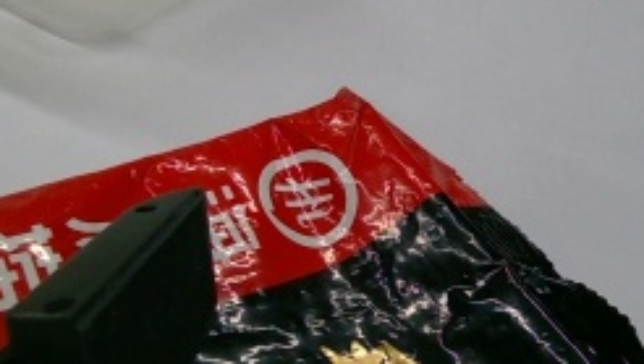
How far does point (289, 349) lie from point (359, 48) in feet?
0.485

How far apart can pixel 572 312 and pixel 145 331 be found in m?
0.103

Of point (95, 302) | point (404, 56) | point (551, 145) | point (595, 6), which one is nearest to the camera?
point (95, 302)

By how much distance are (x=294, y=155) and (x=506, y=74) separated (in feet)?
0.427

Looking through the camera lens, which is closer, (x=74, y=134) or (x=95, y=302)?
(x=95, y=302)

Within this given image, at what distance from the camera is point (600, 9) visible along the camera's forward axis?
11.55 inches

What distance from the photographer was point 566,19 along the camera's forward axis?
0.914 feet

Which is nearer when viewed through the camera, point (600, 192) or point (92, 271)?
point (92, 271)

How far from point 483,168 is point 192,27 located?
0.410 ft

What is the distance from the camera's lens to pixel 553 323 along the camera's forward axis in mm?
119

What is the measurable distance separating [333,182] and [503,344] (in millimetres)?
57

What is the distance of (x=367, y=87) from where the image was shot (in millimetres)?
220

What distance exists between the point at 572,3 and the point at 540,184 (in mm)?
147

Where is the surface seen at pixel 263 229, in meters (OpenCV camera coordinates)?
(-0.013, 0.011, 0.138)

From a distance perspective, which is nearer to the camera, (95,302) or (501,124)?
(95,302)

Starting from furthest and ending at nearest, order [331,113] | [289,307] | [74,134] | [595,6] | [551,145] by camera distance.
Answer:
[595,6]
[551,145]
[74,134]
[331,113]
[289,307]

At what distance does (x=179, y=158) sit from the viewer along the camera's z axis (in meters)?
0.145

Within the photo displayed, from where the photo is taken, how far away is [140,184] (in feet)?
0.451

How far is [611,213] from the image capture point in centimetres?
19.1

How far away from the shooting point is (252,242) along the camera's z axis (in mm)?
135

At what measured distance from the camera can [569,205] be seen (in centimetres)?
19.1

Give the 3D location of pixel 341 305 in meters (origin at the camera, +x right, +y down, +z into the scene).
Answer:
(0.005, 0.028, 0.131)

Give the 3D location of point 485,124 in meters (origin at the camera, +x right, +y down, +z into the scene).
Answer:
(0.064, -0.022, 0.215)
